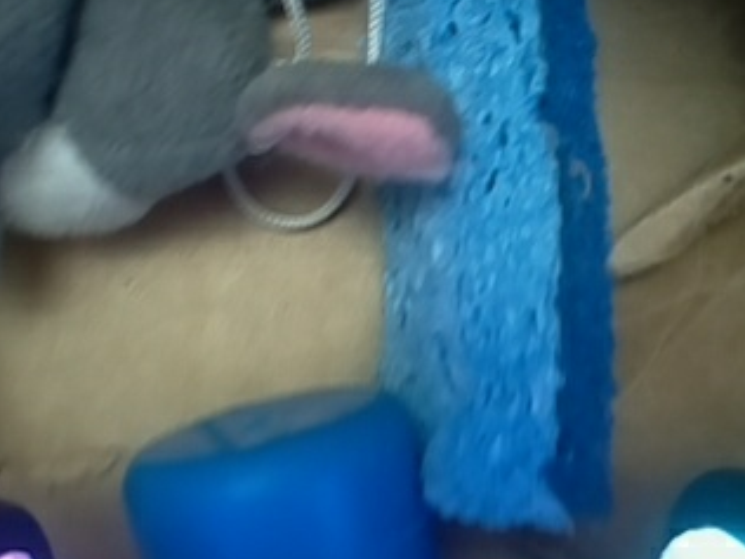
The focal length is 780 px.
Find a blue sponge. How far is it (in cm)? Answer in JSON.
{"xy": [496, 286], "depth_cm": 8.1}
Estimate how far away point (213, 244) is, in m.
0.107
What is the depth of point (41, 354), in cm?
10.6
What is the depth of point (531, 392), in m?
0.079
